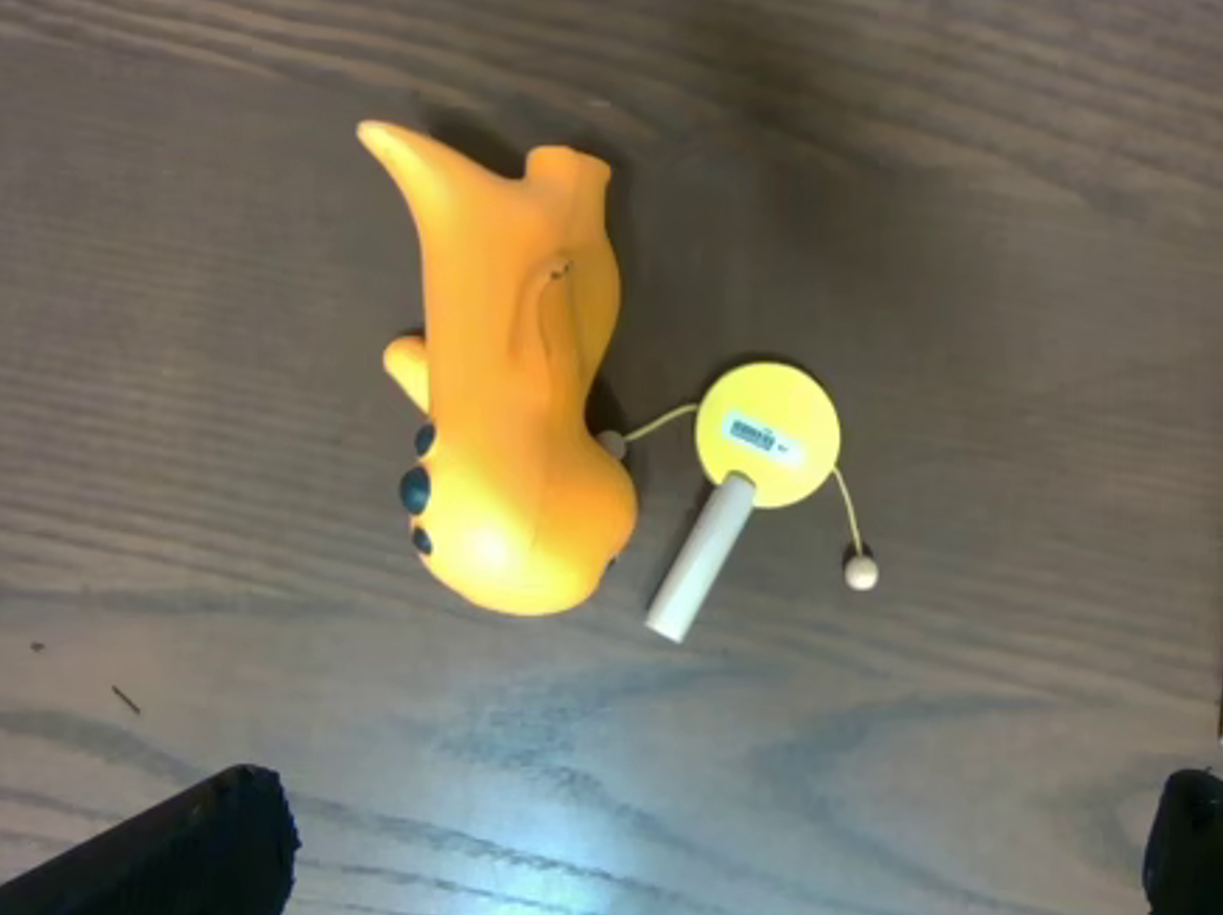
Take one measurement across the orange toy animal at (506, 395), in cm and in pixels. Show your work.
Real size ≈ 13.1 cm
Edges: (485, 169), (528, 614)
Apparent size = √((528 − 485)² + (614 − 169)²) = 447 px
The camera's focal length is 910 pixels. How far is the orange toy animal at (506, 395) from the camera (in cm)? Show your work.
Depth = focal length × real size / apparent size = 910 × 13.1 / 447 = 26.7 cm
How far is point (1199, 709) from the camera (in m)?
0.326
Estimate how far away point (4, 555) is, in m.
0.305
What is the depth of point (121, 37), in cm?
31.9
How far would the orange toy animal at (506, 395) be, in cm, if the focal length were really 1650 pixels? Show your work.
Depth = focal length × real size / apparent size = 1650 × 13.1 / 447 = 48.4 cm
